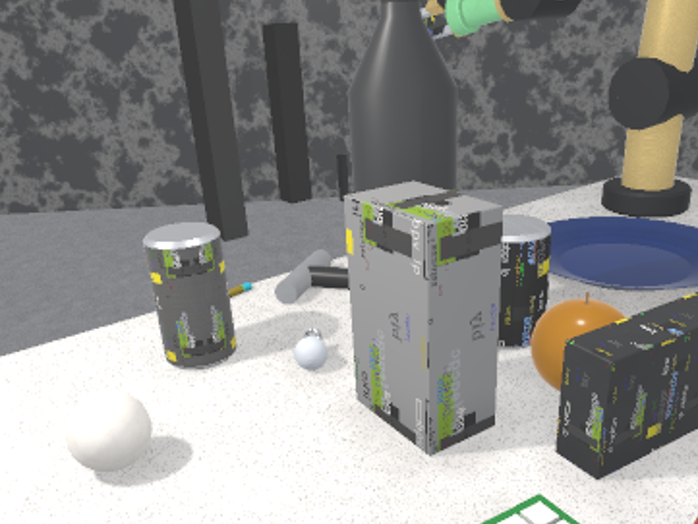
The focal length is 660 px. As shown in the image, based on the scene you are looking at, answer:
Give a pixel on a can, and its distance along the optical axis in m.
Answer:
[190, 294], 0.578 m

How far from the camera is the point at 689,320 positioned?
17.36 inches

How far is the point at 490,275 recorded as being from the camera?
1.456 feet

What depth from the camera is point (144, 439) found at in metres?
0.461

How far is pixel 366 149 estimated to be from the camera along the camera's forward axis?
528mm

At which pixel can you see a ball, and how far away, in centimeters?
(109, 432), 44.3 centimeters

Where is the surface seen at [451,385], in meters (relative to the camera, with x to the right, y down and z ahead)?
(0.071, 0.086, 0.453)

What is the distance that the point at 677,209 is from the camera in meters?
0.952

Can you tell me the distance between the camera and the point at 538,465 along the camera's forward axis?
1.458ft

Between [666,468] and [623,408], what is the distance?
6.2 cm

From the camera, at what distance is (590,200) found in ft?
3.485

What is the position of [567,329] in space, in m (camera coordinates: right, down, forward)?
(0.166, 0.051, 0.494)

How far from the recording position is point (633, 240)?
84.9 centimetres

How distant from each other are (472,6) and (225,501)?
1033mm
